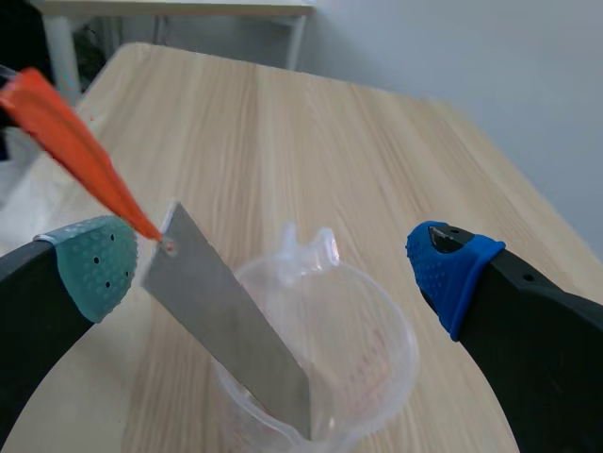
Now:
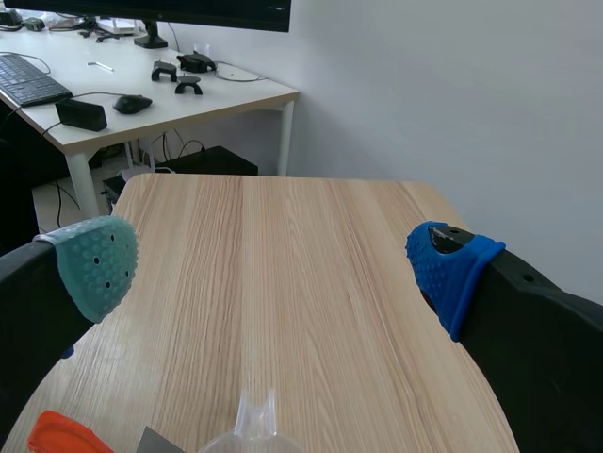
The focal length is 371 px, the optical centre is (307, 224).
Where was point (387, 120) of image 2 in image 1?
[408, 45]
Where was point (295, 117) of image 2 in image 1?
[304, 38]
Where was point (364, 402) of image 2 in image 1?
[405, 283]
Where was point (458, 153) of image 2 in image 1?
[481, 86]
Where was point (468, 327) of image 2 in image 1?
on the gripper
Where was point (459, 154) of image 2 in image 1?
[482, 87]
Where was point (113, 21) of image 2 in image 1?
out of view
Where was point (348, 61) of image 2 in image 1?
out of view
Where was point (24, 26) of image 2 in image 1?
out of view
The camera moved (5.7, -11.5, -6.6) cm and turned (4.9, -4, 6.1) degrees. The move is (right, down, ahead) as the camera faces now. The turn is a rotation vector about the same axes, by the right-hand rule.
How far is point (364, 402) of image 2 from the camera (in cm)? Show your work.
In image 1: (405, 283)
Lens distortion: small
With the camera's turn undone = (405, 283) rotated by (-4.9, 4, -6.1) degrees = (443, 305)
Disparity in y = 305 - 402 = -97 px
Pixels from centre = 305 - 224 = 81 px
Depth = (focal length · move down - pixels from centre · move ahead) / disparity = (371 · (-11.5) - 81 · (-6.6)) / (-97) = (-4266.5 - (-534.6)) / (-97) = -3731.9 / (-97) = 38.5 cm
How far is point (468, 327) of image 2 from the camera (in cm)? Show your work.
In image 1: it moves with the camera, so can't triangulate
Depth by eye ≈ 9.7 cm
